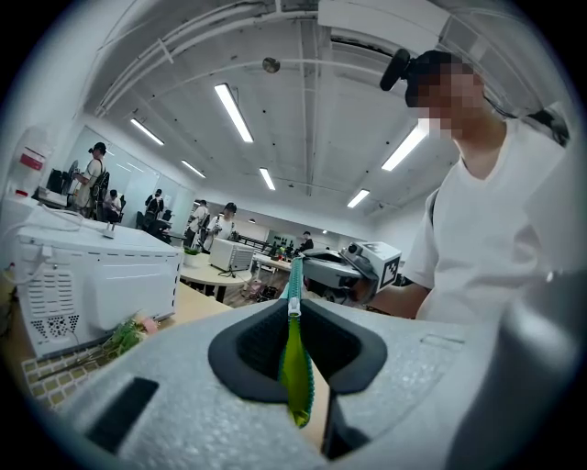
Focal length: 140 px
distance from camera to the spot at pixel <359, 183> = 3.73 m.
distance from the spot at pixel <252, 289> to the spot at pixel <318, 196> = 4.12 m.
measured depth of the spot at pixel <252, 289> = 2.68 m.
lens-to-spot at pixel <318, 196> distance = 5.33 m.
